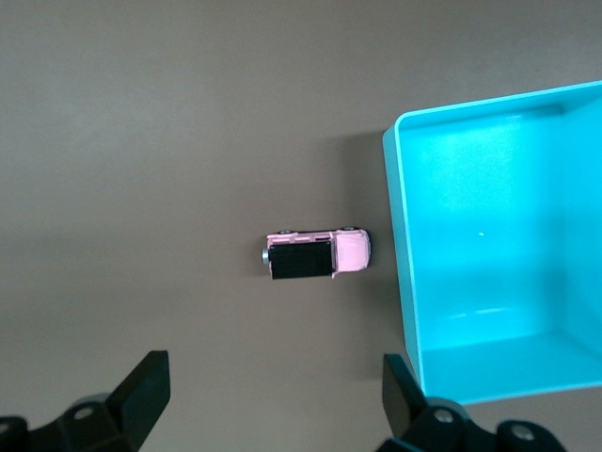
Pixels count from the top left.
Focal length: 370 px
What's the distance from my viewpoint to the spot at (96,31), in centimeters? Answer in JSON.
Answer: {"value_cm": 42.0}
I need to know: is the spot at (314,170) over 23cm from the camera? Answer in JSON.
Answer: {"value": true}
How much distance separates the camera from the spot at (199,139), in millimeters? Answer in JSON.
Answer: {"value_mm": 444}
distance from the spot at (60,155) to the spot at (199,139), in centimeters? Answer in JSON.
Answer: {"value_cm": 17.5}
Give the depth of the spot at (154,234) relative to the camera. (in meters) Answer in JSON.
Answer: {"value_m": 0.465}
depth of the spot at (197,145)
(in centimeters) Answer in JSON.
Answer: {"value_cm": 44.5}
